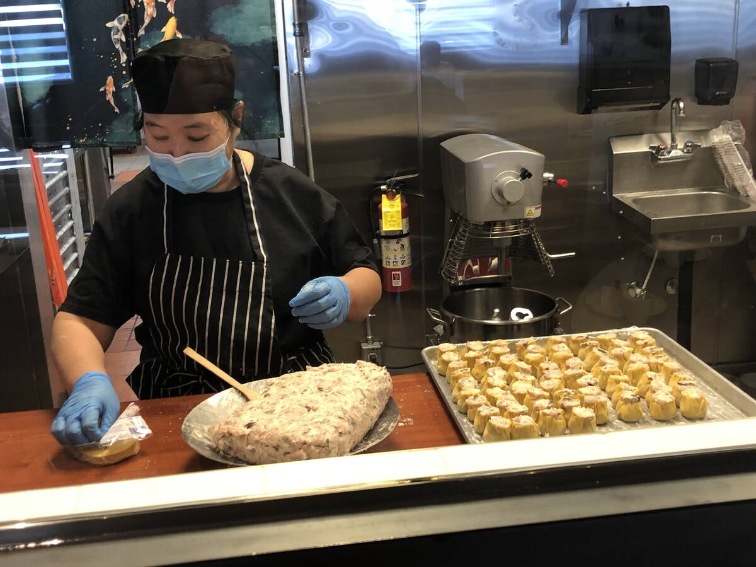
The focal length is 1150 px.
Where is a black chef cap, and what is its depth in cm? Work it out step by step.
Position in the image: (184, 77)
Edges: (133, 79), (234, 76)
Apparent span = √((234 - 133)² + (79 - 76)²) = 101 px
Actual span ≈ 21.7 cm
Distance = focal length × actual span / apparent span = 1150 × 21.7 / 101 = 247.1 cm
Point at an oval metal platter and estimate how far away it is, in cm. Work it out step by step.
Position in the image: (235, 399)
Edges: (181, 424), (396, 423)
Apparent span = √((396 - 181)² + (424 - 423)²) = 215 px
Actual span ≈ 44.4 cm
Distance = focal length × actual span / apparent span = 1150 × 44.4 / 215 = 237.5 cm
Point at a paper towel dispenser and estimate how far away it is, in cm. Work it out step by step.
Position in the image: (624, 59)
Edges: (609, 109), (639, 7)
Apparent span = √((639 - 609)² + (109 - 7)²) = 106 px
Actual span ≈ 35.1 cm
Distance = focal length × actual span / apparent span = 1150 × 35.1 / 106 = 380.8 cm
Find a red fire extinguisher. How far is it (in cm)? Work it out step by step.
Position in the image: (394, 241)
Edges: (390, 189), (398, 291)
Apparent span = √((398 - 390)² + (291 - 189)²) = 102 px
Actual span ≈ 34.7 cm
Distance = focal length × actual span / apparent span = 1150 × 34.7 / 102 = 391.2 cm
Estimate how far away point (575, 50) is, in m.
3.892
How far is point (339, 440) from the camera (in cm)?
223.3
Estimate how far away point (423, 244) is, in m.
4.058
